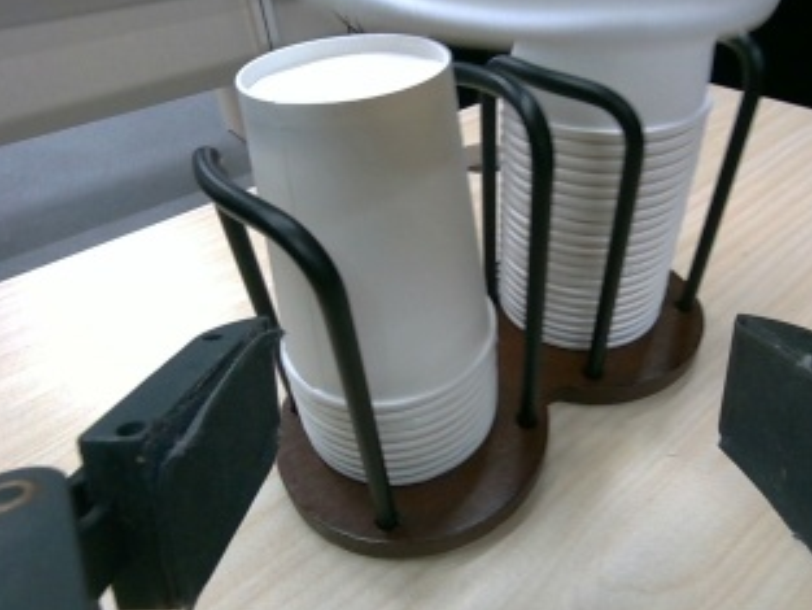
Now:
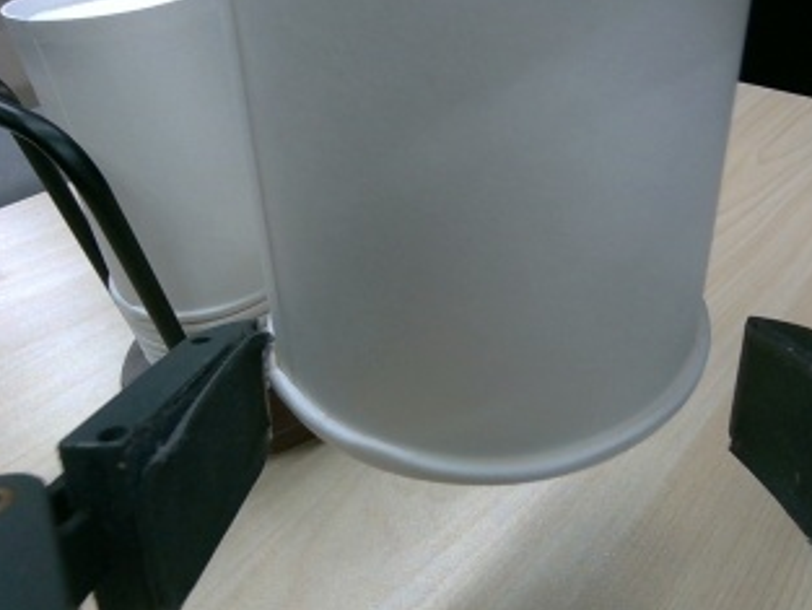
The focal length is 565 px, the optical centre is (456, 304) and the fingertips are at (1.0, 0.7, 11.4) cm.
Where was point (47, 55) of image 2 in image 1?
[288, 140]
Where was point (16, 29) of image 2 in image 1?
[256, 110]
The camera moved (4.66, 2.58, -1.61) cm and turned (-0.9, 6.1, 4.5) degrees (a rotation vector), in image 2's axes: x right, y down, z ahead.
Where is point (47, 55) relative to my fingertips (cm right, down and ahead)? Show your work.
Same point in image 1: (288, 140)
Lens distortion: small
Corrected for the turn = (288, 140) rotated by (0.9, -6.1, -4.5) degrees = (206, 140)
Parallax in x = 206 - 47 = 159 px
Pixels from centre = 206 - 456 = -250 px
Depth = (focal length * move right - pixels from centre * move ahead) / parallax = (565 * 4.66 - (-250) * (-1.61)) / 159 = (2632.9 - 402.5) / 159 = 2230.4 / 159 = 14.0 cm
Right of the camera ~ -10.3 cm
Down from the camera ~ -6.2 cm
Offset = (right, down, depth) - fingertips = (-10.3, -6.2, 14.0) - (1.0, 0.7, 11.4) = (-11.3, -6.9, 2.6) cm
Is that point where the fingertips would close? no
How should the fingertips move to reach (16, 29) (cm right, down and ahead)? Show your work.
Same point in image 1: (256, 110)
Lens distortion: small
Corrected for the turn = (256, 110) rotated by (0.9, -6.1, -4.5) degrees = (168, 110)
Parallax in x = 168 - 16 = 152 px
Pixels from centre = 168 - 456 = -288 px
Depth = (focal length * move right - pixels from centre * move ahead) / parallax = (565 * 4.66 - (-288) * (-1.61)) / 152 = (2632.9 - 463.68) / 152 = 2169.22 / 152 = 14.3 cm
Right of the camera ~ -11.3 cm
Down from the camera ~ -7.0 cm
Offset = (right, down, depth) - fingertips = (-11.3, -7.0, 14.3) - (1.0, 0.7, 11.4) = (-12.3, -7.7, 2.9) cm
Is that point where the fingertips would close? no
